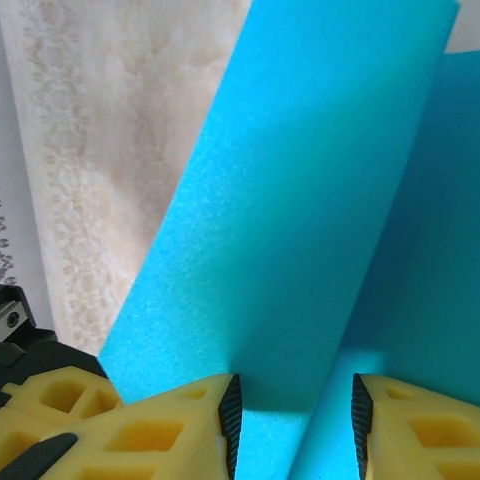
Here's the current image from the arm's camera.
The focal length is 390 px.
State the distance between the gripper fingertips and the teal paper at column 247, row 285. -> 0.030 m away.
